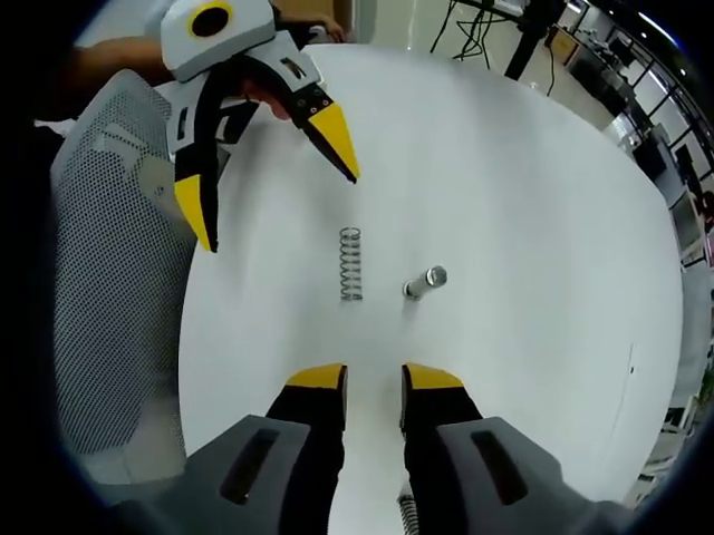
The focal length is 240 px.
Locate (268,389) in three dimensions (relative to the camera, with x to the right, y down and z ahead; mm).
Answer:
(-73, 95, 149)

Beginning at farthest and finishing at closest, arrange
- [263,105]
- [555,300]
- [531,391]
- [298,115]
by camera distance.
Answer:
[263,105]
[555,300]
[531,391]
[298,115]

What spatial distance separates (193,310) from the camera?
16.4 centimetres

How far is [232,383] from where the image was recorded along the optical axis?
0.15 meters

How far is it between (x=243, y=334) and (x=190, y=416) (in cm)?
11.1

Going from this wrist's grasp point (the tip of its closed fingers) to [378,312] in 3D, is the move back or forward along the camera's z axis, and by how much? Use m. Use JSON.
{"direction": "forward", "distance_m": 0.041}

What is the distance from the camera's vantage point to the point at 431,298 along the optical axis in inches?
6.68

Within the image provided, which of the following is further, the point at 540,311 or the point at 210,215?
the point at 540,311

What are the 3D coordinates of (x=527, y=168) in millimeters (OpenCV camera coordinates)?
(185, -109, 208)

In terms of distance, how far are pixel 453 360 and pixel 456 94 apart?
1.026 ft

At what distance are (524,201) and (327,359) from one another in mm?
235

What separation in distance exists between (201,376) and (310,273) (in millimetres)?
136

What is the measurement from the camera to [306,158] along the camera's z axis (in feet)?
0.66

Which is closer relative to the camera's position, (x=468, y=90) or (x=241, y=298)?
(x=241, y=298)

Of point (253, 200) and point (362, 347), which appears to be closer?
point (362, 347)

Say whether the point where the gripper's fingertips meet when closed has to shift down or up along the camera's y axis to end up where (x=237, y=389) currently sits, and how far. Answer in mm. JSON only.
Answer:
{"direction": "down", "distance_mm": 38}

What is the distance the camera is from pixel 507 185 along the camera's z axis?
19.9cm

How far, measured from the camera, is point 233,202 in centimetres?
18.9

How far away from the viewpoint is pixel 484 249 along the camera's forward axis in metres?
0.18

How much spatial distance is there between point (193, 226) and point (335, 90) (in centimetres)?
23.2

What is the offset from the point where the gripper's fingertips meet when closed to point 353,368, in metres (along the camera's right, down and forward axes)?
(-0.013, 0.012, 0.030)

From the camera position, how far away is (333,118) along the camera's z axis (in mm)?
122

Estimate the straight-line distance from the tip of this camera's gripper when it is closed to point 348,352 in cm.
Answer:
3.7

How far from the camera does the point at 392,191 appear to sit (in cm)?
19.2

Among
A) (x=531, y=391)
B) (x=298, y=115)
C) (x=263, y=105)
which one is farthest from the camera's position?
(x=263, y=105)

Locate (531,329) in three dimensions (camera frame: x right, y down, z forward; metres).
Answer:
(0.145, 0.057, 0.164)

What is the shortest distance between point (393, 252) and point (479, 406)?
14.4 cm
